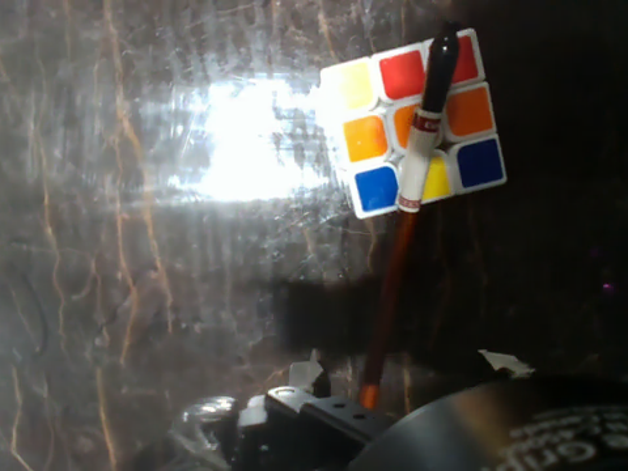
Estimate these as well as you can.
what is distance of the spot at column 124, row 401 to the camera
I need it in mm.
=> 284 millimetres
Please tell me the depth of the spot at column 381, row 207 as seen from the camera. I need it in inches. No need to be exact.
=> 8 inches
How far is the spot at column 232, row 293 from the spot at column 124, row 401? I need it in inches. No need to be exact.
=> 3 inches
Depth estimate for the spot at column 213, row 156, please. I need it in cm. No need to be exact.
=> 27 centimetres
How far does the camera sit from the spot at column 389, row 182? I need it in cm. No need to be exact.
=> 21 centimetres
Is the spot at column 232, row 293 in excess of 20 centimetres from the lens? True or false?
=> true
